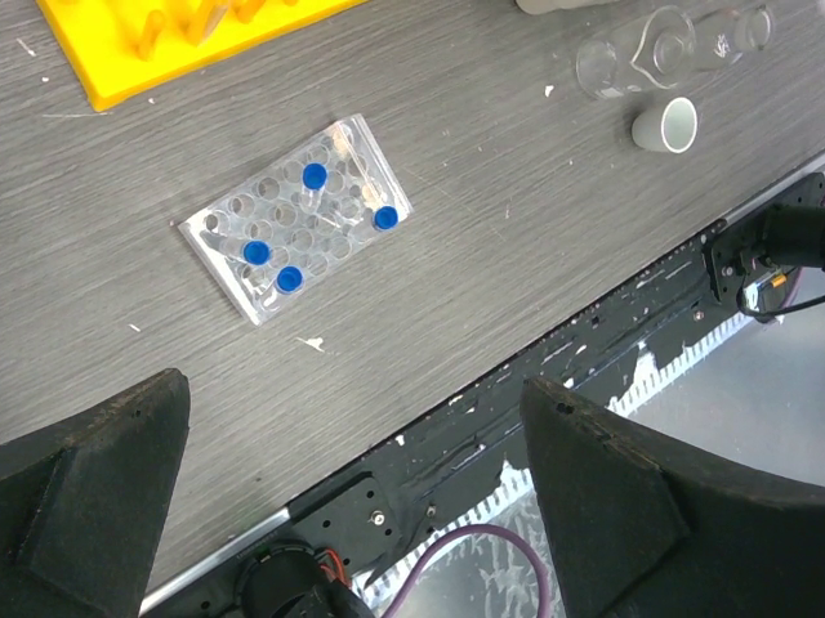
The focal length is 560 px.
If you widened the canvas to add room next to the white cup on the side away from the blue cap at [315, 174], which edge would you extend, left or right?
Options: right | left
right
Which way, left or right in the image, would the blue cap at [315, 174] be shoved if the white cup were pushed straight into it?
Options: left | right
left
